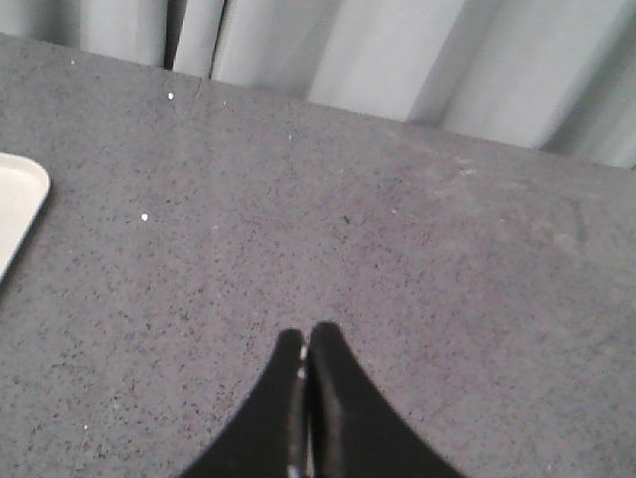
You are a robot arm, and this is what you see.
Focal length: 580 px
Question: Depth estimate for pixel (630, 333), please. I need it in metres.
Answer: approximately 0.53 metres

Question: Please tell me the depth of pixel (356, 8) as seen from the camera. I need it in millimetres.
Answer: approximately 625 millimetres

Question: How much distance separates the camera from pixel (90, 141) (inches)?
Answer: approximately 21 inches

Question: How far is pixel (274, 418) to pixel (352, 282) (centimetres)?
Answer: approximately 41 centimetres

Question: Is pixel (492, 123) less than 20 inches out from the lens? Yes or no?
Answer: no

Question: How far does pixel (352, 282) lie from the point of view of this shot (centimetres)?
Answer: approximately 49 centimetres

